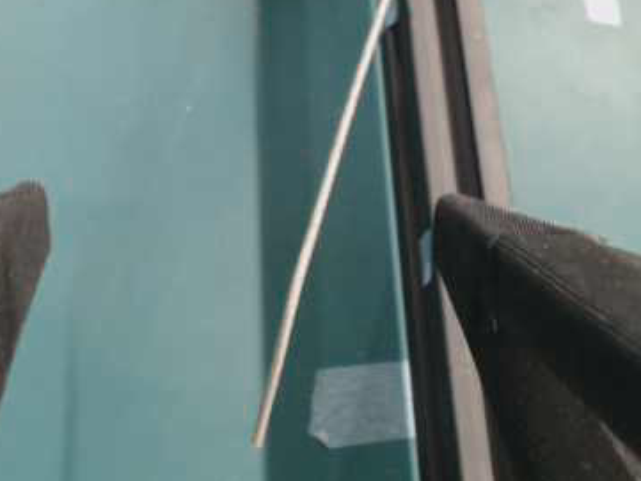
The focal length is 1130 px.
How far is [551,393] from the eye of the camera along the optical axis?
14.1 cm

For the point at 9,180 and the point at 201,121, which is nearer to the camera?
the point at 9,180

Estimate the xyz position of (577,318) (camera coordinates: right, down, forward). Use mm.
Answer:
(27, 8, 124)

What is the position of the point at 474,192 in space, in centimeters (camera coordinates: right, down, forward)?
(3.3, -1.0, 24.9)

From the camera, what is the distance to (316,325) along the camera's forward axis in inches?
10.30

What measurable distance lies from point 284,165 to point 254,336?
0.046 m

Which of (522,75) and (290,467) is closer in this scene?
(290,467)

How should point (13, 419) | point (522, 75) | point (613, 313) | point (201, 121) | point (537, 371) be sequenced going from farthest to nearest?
point (522, 75), point (201, 121), point (13, 419), point (537, 371), point (613, 313)

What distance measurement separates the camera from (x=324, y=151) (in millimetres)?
284

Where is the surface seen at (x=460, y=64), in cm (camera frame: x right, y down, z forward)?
(3.3, -4.1, 26.6)

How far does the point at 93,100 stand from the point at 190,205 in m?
0.036

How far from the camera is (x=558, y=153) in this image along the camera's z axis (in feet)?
1.017

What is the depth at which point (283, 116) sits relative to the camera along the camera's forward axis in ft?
0.938

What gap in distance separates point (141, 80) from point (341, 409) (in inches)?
3.71

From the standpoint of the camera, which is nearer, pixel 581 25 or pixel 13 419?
pixel 13 419

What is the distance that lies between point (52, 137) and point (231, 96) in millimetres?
48

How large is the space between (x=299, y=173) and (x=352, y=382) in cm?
5.4

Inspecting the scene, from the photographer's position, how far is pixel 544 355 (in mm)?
136

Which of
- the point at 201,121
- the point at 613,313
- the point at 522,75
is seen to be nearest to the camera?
the point at 613,313

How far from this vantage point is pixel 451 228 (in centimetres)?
16.8

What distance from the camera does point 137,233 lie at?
0.258 meters

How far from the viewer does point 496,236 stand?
14.9 centimetres

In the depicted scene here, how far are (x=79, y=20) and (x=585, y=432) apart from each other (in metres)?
0.187
